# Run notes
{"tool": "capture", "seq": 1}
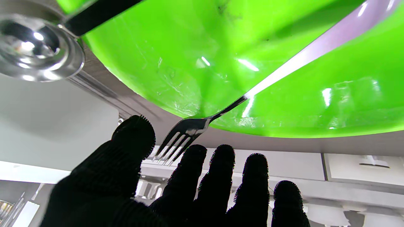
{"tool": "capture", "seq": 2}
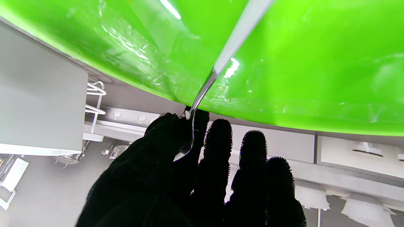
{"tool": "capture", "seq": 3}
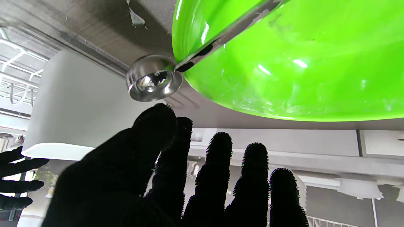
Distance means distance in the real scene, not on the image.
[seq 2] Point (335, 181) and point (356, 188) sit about 1.2 in from each other.
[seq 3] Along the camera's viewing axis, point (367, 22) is 4.3 in out.
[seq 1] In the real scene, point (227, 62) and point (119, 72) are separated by 2.7 in, point to point.
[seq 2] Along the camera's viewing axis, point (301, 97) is 3.7 in out.
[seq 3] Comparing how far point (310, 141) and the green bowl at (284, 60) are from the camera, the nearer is the green bowl at (284, 60).
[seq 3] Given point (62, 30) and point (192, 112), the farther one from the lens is point (192, 112).
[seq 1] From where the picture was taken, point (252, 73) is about 4.9 in away.
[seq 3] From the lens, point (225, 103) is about 5.9 in away.
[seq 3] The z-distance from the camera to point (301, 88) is 5.9 in.
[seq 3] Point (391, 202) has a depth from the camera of 11.2 in.
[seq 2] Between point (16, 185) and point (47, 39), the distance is 30.0 in.
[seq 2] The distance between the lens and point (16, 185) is 21.6 in.
